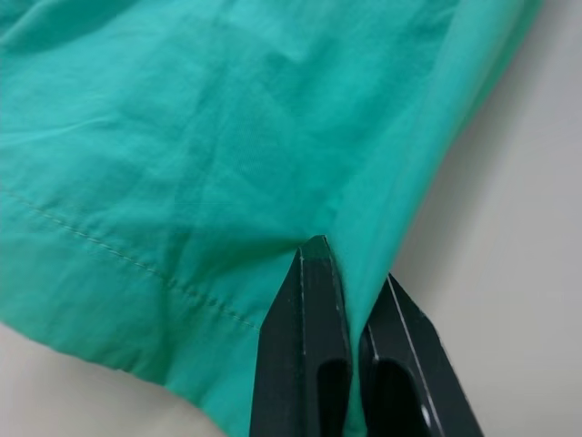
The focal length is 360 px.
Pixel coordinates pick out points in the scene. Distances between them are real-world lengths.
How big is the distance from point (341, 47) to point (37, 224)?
88mm

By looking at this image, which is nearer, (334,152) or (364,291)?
(364,291)

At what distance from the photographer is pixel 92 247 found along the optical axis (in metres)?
0.083

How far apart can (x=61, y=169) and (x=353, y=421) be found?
0.283ft

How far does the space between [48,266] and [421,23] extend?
109mm

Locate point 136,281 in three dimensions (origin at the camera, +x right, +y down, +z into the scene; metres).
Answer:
(-0.036, 0.015, 0.084)

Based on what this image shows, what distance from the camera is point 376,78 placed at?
0.093m

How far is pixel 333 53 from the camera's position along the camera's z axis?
9.5 centimetres

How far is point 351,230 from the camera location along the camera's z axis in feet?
0.264

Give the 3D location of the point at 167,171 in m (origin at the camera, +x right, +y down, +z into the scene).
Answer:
(-0.030, -0.011, 0.088)

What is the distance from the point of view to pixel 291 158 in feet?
0.309

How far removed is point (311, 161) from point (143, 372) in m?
0.065

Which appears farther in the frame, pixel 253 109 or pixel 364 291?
pixel 253 109

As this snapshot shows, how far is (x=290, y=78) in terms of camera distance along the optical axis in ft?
0.310

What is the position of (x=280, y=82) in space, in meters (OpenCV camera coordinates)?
(-0.003, -0.036, 0.094)

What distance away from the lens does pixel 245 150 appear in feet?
0.304

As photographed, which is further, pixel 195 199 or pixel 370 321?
pixel 195 199

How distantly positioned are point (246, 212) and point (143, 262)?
27mm

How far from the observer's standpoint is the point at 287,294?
0.069m

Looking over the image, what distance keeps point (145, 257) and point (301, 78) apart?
0.197ft

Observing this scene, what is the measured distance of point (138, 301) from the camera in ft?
0.274
